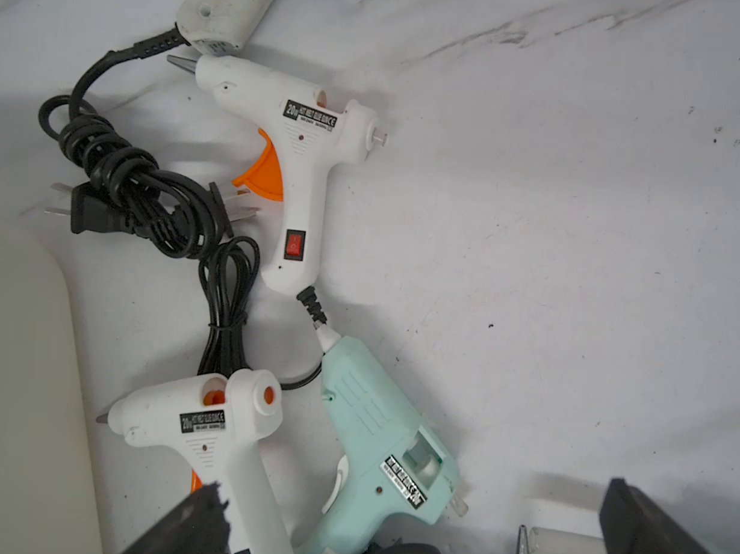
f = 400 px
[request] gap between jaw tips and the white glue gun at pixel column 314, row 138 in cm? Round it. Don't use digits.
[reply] eighteen centimetres
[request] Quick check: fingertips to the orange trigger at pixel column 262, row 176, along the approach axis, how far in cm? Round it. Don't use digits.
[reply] sixteen centimetres
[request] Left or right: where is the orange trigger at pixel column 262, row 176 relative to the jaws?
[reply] left
